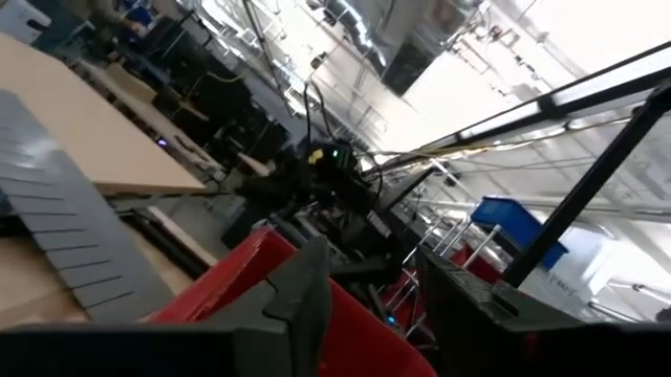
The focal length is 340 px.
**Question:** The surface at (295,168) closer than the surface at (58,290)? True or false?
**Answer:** False

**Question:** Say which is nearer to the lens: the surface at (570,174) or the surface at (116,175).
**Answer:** The surface at (116,175)

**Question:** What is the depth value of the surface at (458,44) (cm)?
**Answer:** Approx. 320.1cm

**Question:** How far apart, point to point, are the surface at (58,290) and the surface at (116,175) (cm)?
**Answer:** Approx. 40.8cm

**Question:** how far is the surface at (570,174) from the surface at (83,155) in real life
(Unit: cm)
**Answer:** Approx. 415.1cm

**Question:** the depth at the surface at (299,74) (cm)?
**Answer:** Approx. 491.1cm

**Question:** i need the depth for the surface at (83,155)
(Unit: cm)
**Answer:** Approx. 74.4cm

